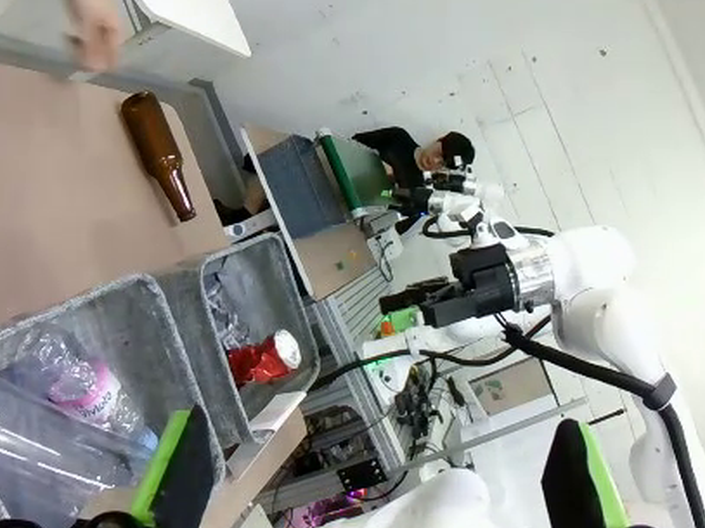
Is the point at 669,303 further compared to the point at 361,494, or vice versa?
the point at 669,303

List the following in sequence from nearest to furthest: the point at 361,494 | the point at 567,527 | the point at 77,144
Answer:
the point at 567,527 < the point at 77,144 < the point at 361,494

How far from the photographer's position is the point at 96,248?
0.68 metres

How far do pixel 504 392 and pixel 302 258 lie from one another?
993 millimetres

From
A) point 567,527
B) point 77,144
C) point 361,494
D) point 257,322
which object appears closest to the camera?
point 567,527

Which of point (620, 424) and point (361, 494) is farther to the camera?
point (620, 424)

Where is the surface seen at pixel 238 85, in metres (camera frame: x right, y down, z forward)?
(-0.564, -0.887, 3.000)

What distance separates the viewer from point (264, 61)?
2933 millimetres

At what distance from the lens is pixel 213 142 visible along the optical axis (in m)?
3.15

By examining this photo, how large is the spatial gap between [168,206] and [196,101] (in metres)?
2.51

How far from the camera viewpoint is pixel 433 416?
2.10 m

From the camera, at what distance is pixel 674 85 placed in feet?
8.02

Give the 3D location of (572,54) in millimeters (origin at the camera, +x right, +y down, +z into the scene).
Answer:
(972, -926, 2557)

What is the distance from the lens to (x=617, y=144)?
251.9 cm

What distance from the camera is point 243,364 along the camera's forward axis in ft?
2.50

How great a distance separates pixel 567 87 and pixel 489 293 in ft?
7.06

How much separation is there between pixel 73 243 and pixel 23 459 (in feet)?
0.87

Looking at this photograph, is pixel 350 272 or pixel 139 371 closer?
pixel 139 371

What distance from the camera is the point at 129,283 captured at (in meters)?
0.53

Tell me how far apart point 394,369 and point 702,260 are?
148.4 centimetres

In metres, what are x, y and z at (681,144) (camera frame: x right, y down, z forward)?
(1.431, -0.523, 2.445)

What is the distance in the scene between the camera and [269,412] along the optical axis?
77.9 centimetres

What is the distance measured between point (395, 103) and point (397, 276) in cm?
78.1
